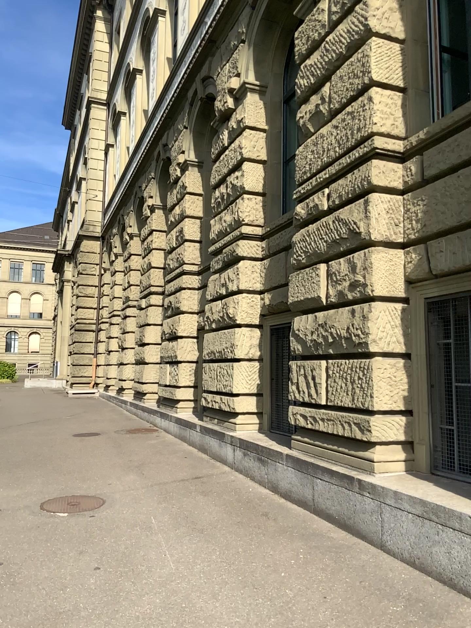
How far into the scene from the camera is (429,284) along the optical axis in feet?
15.0

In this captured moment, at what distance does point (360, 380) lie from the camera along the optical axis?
4.81m

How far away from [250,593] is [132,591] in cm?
77

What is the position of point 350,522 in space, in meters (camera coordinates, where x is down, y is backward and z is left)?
(1.81, -4.41, -0.98)

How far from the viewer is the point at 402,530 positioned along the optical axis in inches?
154

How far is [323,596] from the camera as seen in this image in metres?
3.49

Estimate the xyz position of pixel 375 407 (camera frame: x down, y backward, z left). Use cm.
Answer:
(90, -473, -127)

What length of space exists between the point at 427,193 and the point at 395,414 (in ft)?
6.42

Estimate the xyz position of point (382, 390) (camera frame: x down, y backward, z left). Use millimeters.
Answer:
(747, -4730, -1336)

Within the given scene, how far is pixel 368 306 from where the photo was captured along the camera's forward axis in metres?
4.86

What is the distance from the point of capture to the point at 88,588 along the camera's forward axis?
11.2ft

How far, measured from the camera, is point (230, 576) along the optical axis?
3.67m

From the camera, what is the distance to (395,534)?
397 cm

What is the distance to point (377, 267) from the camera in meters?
4.87
